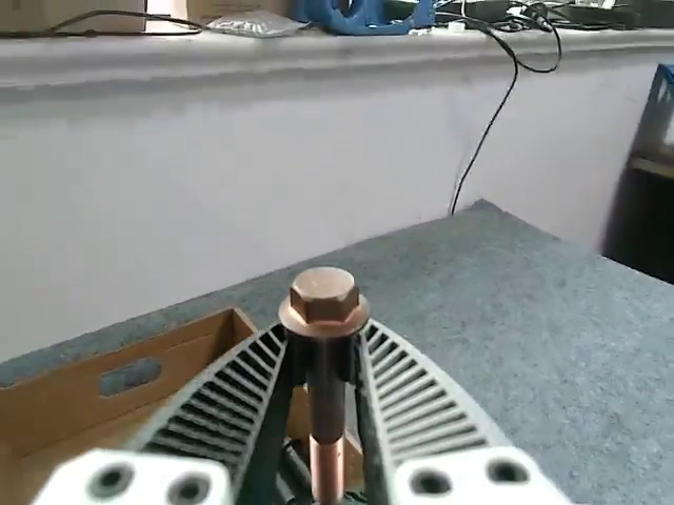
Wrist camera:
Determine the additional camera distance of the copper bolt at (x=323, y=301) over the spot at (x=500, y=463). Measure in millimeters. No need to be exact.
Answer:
About 37 millimetres
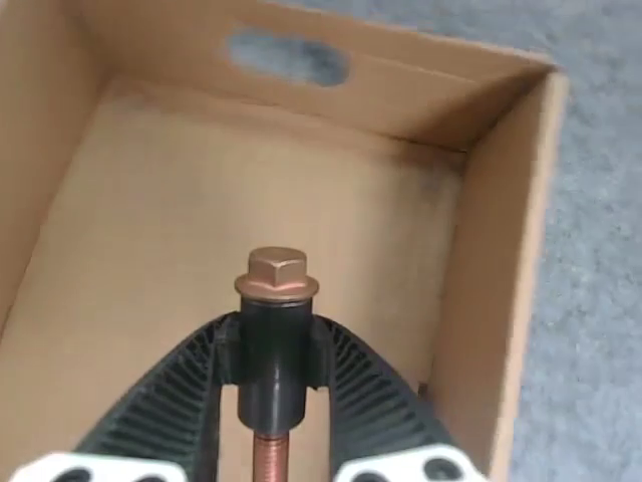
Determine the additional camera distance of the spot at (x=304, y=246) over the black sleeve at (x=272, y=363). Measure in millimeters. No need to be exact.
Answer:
About 86 millimetres
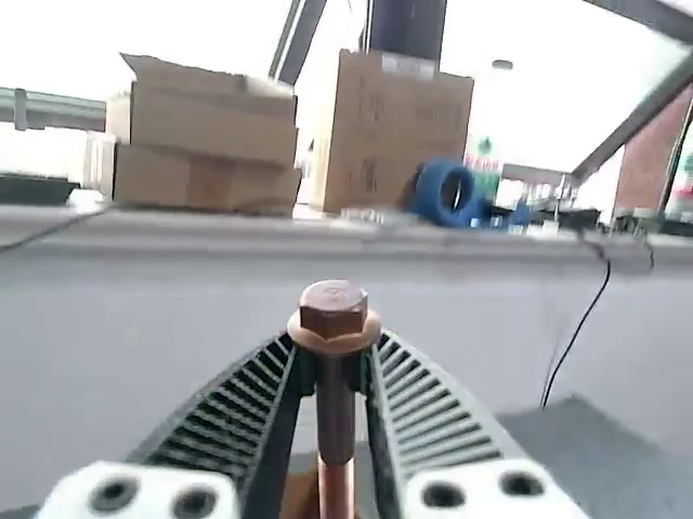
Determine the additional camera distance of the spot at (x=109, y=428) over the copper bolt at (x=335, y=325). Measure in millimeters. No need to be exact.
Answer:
About 363 millimetres
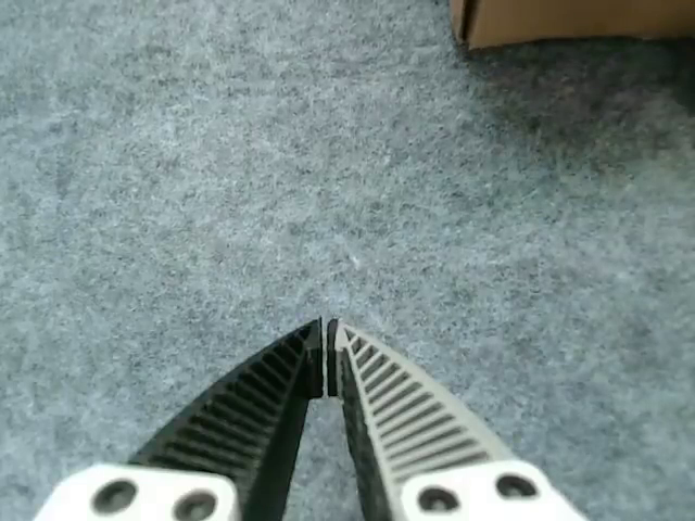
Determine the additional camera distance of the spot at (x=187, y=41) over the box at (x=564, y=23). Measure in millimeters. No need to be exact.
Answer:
About 23 millimetres
